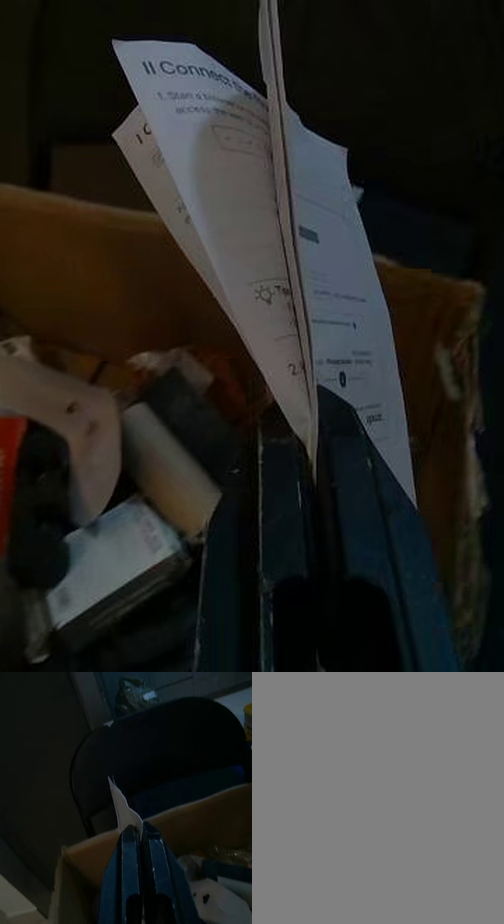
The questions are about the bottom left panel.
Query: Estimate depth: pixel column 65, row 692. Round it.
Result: It's 23 in away.
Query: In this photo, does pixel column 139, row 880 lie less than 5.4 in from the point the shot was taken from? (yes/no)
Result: yes
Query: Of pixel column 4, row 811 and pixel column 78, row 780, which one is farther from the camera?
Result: That would be pixel column 4, row 811.
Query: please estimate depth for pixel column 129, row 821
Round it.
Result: Its depth is about 4 in.
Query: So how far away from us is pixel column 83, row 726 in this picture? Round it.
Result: Roughly 25 in from the viewpoint.
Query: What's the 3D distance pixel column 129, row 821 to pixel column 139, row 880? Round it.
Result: Around 2 in.
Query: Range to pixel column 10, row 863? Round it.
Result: It's about 35 in away.
